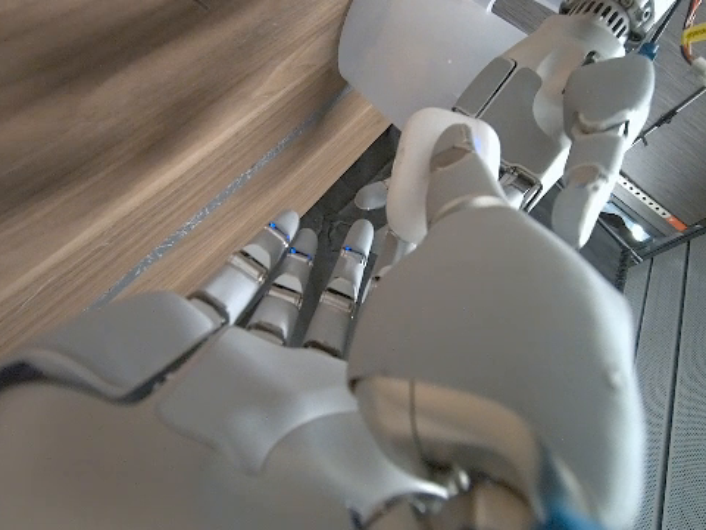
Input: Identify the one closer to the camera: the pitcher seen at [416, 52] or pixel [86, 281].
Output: The closer one is pixel [86, 281].
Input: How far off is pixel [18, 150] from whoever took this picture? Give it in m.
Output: 0.175 m.
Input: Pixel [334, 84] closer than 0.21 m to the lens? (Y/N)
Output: N
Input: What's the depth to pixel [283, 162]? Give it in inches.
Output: The depth is 18.2 in.
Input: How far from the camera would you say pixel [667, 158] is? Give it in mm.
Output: Approximately 1733 mm.
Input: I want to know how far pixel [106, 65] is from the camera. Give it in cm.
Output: Roughly 19.0 cm from the viewpoint.
